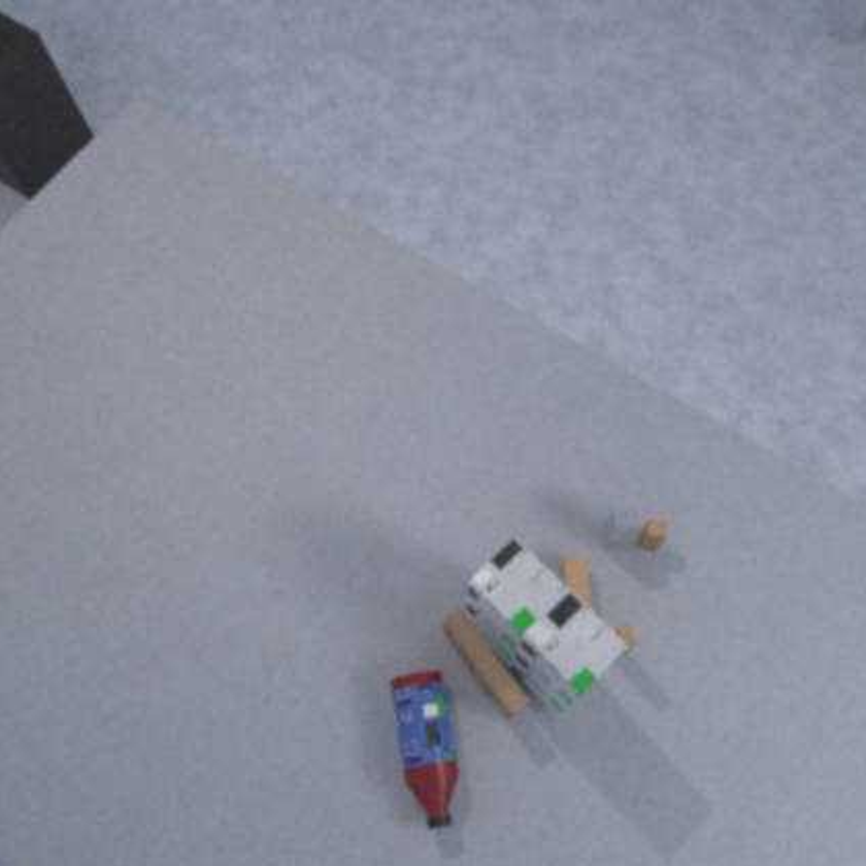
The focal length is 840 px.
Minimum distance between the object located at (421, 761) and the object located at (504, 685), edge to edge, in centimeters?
3.4 centimeters.
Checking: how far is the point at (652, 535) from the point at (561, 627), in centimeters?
26.7 centimeters.
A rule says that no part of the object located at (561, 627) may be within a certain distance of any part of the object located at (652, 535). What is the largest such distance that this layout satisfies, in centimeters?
17.0 centimeters.
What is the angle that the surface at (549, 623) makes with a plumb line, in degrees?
90 degrees.
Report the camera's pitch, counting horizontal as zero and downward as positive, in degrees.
66 degrees.
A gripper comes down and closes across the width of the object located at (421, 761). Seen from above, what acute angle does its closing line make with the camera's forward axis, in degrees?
80 degrees.
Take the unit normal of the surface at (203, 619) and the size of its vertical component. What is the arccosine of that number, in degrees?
0 degrees.
